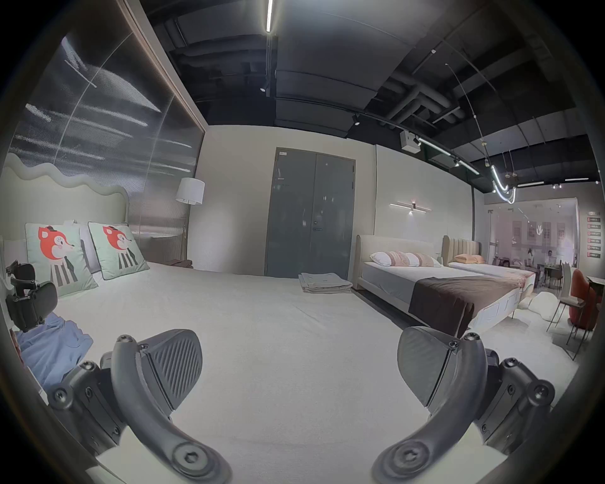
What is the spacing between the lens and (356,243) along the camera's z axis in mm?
2988

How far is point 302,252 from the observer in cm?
292.7

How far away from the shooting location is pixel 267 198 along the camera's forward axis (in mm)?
2809

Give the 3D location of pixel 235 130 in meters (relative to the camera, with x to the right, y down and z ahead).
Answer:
(-1.203, -2.016, 2.677)

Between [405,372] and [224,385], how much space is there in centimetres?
34.6

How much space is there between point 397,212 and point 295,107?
2.622m

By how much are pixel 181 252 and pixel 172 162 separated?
1361 millimetres

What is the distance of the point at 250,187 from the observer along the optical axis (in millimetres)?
2758

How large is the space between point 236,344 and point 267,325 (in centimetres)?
15.5

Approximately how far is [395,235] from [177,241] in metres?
3.778

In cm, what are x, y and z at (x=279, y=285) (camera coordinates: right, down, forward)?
(-14.2, 26.8, 110.0)

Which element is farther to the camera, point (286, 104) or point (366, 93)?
point (286, 104)

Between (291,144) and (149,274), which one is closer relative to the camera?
(149,274)

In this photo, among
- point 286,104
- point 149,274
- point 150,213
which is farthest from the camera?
point 286,104

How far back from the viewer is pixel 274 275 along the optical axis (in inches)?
113.00

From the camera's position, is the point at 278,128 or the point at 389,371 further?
the point at 278,128

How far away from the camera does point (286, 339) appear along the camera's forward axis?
50.4 centimetres

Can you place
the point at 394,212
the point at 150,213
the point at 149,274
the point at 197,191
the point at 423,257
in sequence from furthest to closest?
the point at 394,212 → the point at 423,257 → the point at 197,191 → the point at 150,213 → the point at 149,274

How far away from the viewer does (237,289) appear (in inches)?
36.82

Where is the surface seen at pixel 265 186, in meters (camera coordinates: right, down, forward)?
(-0.612, -0.918, 2.796)

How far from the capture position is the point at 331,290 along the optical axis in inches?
40.25

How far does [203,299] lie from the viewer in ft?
2.319

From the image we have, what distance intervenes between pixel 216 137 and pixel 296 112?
4.913 feet
